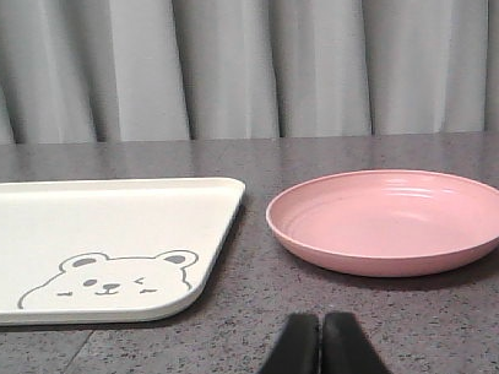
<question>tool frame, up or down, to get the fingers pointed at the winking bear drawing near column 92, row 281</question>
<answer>Down</answer>
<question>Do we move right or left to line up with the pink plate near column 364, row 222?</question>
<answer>Right</answer>
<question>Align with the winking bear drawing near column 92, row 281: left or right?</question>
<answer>Left</answer>
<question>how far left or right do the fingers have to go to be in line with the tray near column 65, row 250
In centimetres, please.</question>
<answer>20.3 cm to the left</answer>
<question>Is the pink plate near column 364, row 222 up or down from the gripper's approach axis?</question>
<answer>Down</answer>
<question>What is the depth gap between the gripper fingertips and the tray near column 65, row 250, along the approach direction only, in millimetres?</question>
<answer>347 mm</answer>
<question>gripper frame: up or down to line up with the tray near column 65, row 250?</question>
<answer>Down</answer>
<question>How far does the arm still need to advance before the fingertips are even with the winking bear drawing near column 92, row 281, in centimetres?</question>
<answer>29.0 cm</answer>
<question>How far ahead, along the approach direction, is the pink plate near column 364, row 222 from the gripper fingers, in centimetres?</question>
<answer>37.5 cm</answer>
